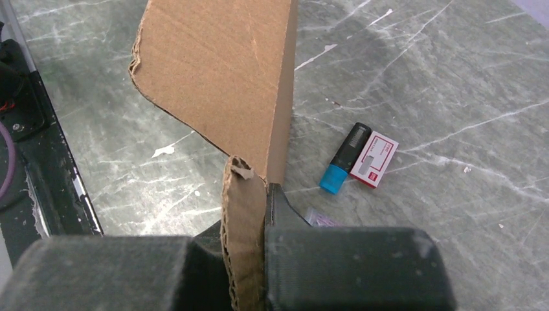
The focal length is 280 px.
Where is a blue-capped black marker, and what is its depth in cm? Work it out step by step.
Pixel: (344, 160)
Edges: (326, 190), (364, 125)
Size in the image = sqrt((364 - 326)^2 + (190 - 125)^2) = 75 px
Physical size ≈ 10.4 cm
Distance = focal length * physical size / size in the image = 280 * 10.4 / 75 = 38.8 cm
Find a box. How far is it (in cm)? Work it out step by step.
Pixel: (368, 168)
Edges: (362, 182), (386, 136)
Size in the image = sqrt((386 - 362)^2 + (182 - 136)^2) = 52 px
Physical size ≈ 7.0 cm
Distance = focal length * physical size / size in the image = 280 * 7.0 / 52 = 37.7 cm
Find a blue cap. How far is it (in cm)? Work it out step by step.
Pixel: (334, 176)
Edges: (326, 191), (339, 167)
Size in the image = sqrt((339 - 326)^2 + (191 - 167)^2) = 27 px
Physical size ≈ 3.4 cm
Distance = focal length * physical size / size in the image = 280 * 3.4 / 27 = 35.3 cm
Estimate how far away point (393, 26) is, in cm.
44.5
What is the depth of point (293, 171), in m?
0.38
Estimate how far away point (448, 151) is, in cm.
37.6
